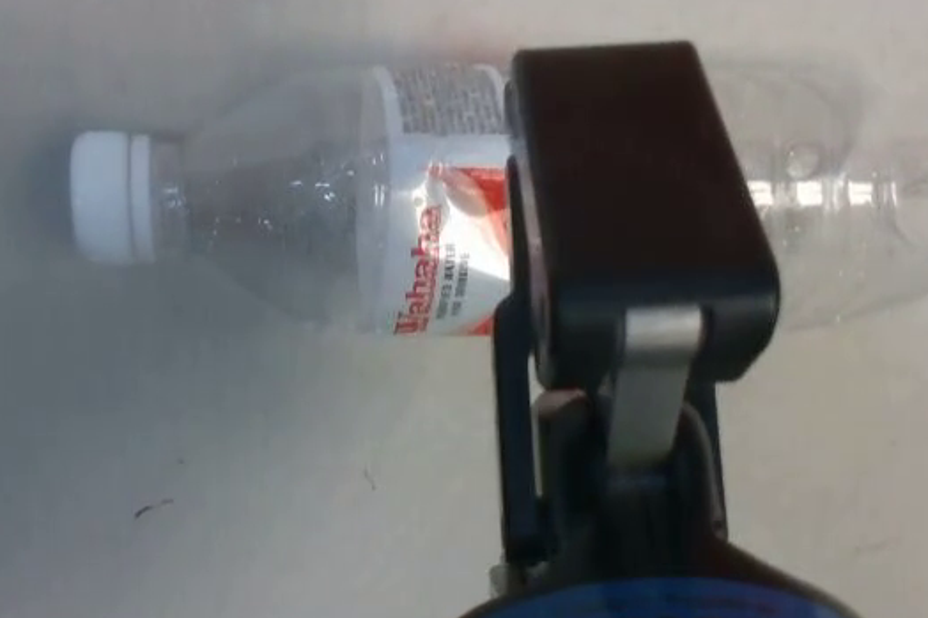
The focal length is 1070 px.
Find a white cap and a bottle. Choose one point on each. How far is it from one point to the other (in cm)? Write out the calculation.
White cap: at (114, 225), depth ≈ 25.9 cm
Bottle: at (346, 193), depth ≈ 25.2 cm
Offset in the image plane ≈ 5.6 cm
Depth offset = 25.9 − 25.2 = 0.7 cm
Total distance = √(offset in the image plane² + depth offset²) = √(5.6² + 0.7²) = 5.6 cm
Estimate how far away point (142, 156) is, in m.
0.261
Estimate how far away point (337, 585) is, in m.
0.429
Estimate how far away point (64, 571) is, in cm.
40.0
